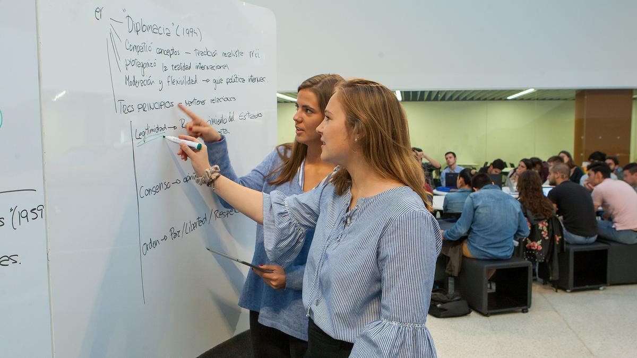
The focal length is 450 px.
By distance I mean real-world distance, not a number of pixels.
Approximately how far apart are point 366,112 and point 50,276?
31.5 inches

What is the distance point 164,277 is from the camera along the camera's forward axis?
1.41 metres

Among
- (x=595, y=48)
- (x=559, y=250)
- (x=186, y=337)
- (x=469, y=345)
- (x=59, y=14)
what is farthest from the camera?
(x=595, y=48)

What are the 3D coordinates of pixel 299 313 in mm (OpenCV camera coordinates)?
(-64, 449, 1500)

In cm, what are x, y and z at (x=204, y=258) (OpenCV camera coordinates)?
(-41, 29, 163)

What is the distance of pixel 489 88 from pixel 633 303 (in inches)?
150

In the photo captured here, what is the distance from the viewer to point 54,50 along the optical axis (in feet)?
3.26

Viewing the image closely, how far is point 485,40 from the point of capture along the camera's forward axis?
6895mm

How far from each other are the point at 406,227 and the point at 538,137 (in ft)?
23.3

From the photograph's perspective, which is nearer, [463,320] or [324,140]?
[324,140]

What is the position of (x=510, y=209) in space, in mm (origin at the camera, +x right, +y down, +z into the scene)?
(1623, 255, 3801)

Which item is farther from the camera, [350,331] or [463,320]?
[463,320]

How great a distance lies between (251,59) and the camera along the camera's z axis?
1847 mm

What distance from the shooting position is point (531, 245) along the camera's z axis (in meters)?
4.27

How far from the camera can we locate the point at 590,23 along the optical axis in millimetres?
6883

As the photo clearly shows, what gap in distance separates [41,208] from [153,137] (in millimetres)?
414

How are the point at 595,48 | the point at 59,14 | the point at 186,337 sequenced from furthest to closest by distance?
the point at 595,48
the point at 186,337
the point at 59,14

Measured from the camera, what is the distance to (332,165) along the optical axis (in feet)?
5.29

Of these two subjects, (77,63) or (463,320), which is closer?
(77,63)

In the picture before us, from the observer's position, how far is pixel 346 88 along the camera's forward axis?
109 centimetres

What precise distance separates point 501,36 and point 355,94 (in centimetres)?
672

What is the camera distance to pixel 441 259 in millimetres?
4348

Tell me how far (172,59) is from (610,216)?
483 cm
